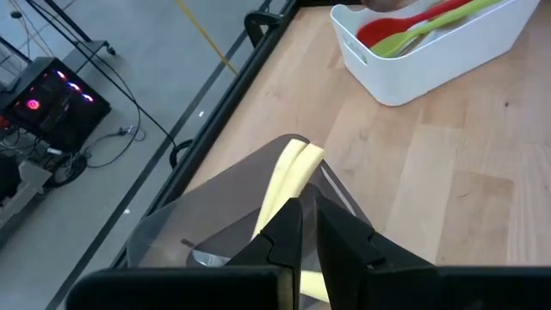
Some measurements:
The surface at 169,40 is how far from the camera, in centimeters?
252.4 centimeters

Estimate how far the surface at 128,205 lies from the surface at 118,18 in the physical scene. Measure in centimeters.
266.0 centimeters

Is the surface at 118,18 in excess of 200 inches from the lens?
no

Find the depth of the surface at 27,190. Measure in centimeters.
178.4 centimeters

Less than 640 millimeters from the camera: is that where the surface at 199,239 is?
yes

